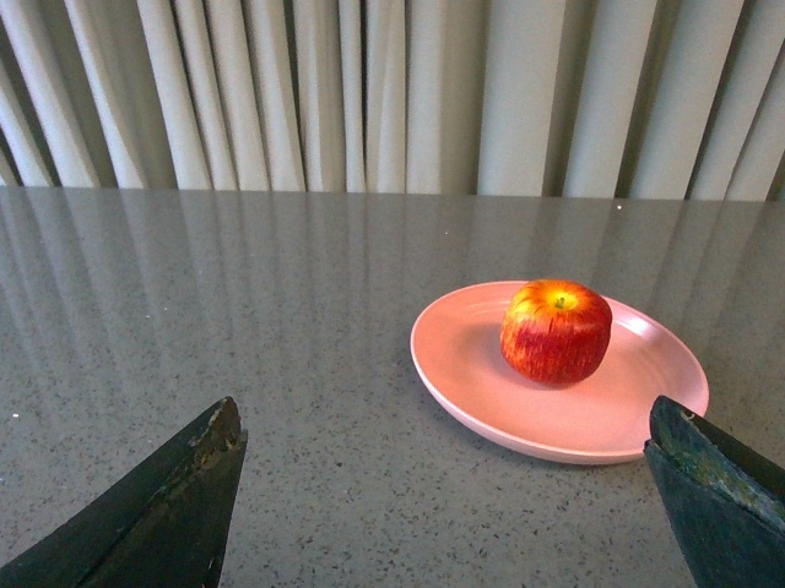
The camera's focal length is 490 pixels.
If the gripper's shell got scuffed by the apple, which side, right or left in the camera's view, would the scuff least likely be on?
left
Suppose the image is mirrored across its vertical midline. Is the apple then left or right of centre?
left
